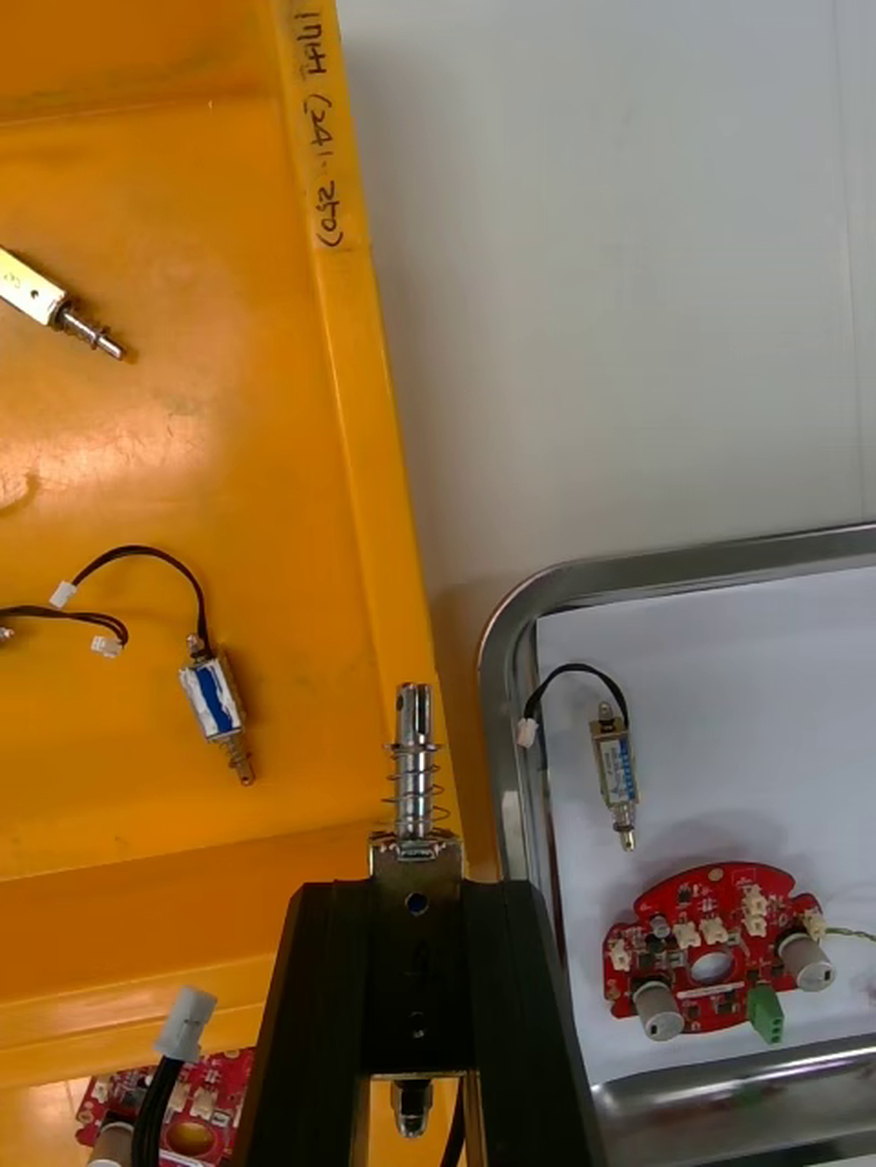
[INFO] the silver cylindrical component @ (656,1007) width across: 15 mm
[INFO] the silver cylindrical component @ (656,1007) distance from the circuit board @ (710,941): 34 mm
[INFO] the silver cylindrical component @ (656,1007) depth: 283 mm
